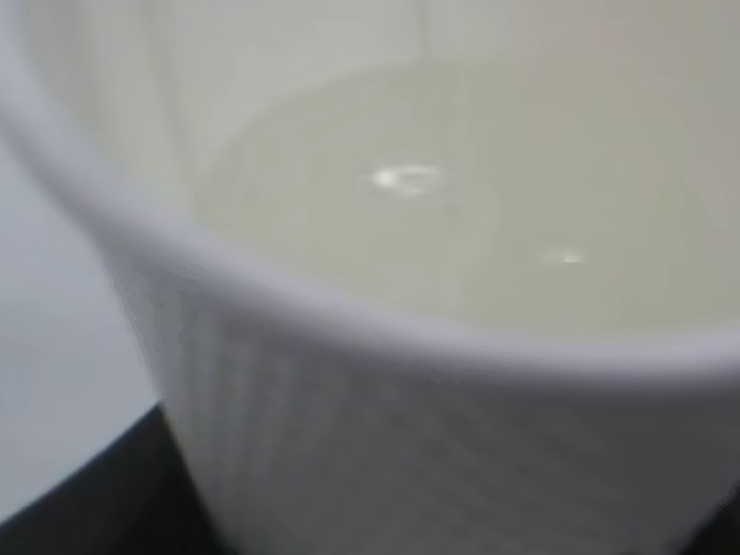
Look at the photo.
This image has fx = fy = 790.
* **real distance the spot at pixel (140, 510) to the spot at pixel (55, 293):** 34 centimeters
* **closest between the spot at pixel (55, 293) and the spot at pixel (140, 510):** the spot at pixel (140, 510)
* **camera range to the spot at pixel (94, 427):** 34 centimeters
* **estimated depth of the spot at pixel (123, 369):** 36 centimeters
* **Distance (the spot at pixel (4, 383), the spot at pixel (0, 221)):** 12 centimeters
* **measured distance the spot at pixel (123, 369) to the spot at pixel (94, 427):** 3 centimeters
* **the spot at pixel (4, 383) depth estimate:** 36 centimeters
